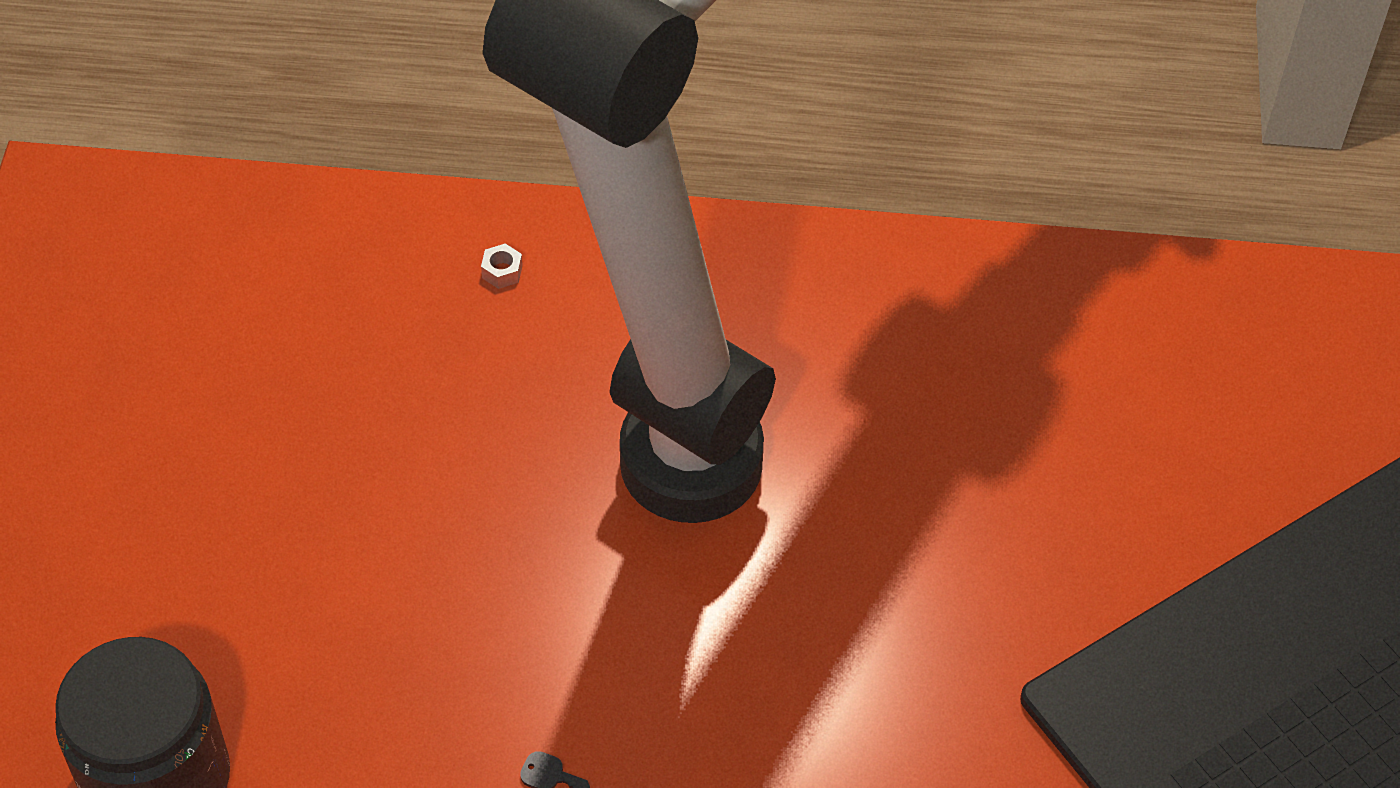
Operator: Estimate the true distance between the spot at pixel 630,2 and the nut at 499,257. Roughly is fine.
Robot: 2 feet
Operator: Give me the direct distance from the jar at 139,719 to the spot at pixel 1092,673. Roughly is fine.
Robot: 2 feet
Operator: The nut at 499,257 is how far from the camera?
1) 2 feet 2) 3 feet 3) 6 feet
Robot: 3
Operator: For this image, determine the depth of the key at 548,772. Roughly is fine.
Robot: 5 feet
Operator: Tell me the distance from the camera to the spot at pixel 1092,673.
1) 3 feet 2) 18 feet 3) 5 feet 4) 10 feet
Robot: 3
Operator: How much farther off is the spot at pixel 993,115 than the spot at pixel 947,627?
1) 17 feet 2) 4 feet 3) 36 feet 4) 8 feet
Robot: 2
